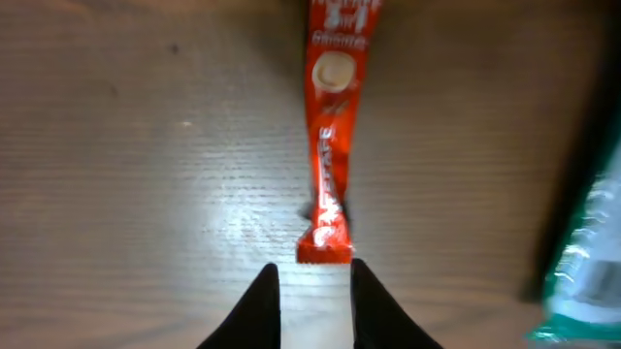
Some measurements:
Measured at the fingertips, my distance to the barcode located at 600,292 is 17.2 centimeters.
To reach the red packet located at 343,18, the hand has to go right.
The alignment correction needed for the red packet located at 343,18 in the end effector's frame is 1.5 centimeters right and 7.6 centimeters up.
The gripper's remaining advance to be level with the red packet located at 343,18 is 7.9 centimeters.
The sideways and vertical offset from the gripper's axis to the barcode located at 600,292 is 15.4 centimeters right and 5.5 centimeters down.
